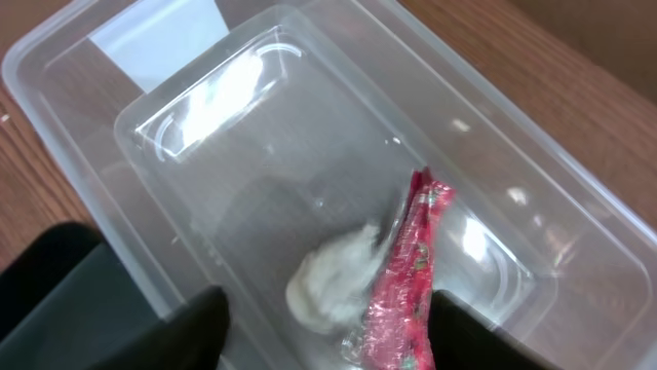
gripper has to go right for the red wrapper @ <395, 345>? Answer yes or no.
yes
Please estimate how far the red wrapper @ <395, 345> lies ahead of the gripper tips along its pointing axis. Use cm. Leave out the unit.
6.0
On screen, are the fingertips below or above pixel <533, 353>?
above
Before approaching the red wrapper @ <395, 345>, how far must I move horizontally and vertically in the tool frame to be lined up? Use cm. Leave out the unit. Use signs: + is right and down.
[3.9, 9.4]
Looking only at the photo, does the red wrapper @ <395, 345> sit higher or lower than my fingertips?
lower
